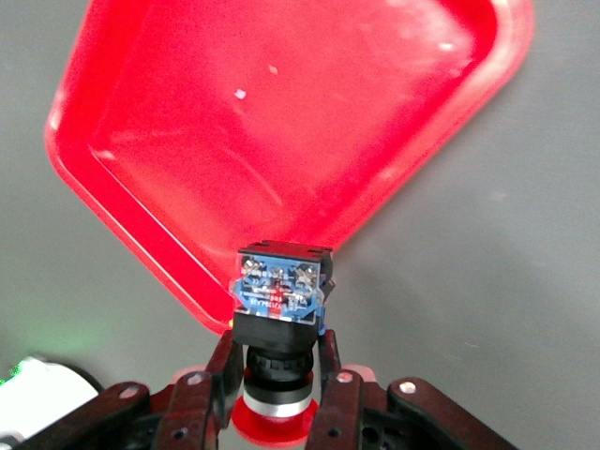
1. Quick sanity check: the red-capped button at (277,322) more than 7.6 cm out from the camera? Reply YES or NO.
YES
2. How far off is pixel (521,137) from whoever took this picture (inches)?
8.8
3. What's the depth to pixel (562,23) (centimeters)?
20.1
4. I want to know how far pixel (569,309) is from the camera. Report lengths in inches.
9.6
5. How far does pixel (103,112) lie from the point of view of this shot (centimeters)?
33.1
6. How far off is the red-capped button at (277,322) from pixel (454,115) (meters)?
0.170
